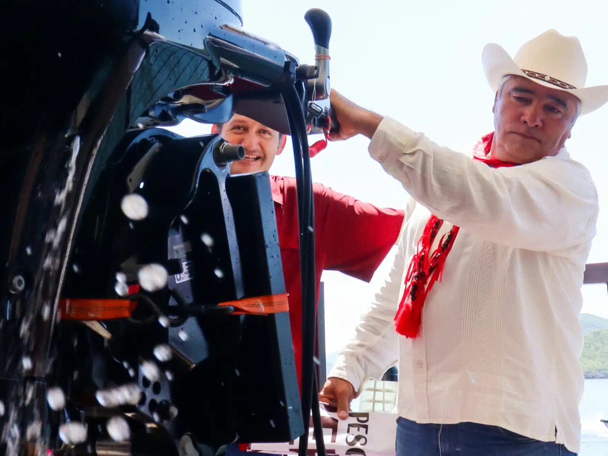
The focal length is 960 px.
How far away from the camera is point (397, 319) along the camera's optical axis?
2.41m

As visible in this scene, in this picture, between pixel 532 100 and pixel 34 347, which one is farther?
pixel 532 100

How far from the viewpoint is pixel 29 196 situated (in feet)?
2.42

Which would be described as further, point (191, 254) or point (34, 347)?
point (191, 254)

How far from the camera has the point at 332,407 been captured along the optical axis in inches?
105

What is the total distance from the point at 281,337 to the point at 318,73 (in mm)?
264

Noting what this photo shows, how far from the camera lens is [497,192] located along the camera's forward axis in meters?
2.13

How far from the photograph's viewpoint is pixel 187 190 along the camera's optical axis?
870 mm

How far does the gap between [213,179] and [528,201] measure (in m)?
1.41

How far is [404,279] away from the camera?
2647 mm

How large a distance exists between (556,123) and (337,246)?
2.38 ft

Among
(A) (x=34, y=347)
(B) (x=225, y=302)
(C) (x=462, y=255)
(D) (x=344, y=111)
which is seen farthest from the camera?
(C) (x=462, y=255)

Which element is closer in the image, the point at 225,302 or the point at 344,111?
the point at 225,302

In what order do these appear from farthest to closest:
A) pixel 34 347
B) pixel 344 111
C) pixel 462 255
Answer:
1. pixel 462 255
2. pixel 344 111
3. pixel 34 347

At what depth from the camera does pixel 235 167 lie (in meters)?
2.63

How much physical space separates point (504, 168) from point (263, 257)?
5.02 ft

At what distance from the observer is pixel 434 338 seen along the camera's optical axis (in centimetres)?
233

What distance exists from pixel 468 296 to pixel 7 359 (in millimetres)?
1691

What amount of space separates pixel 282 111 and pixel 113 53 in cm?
25

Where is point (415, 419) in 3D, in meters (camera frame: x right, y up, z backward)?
(0.26, -0.45, -2.34)

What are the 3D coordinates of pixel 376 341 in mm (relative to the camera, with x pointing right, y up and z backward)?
(201, -315, -2776)

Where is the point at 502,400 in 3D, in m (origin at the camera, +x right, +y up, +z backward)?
(0.43, -0.37, -2.17)

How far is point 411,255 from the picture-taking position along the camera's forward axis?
2.64m
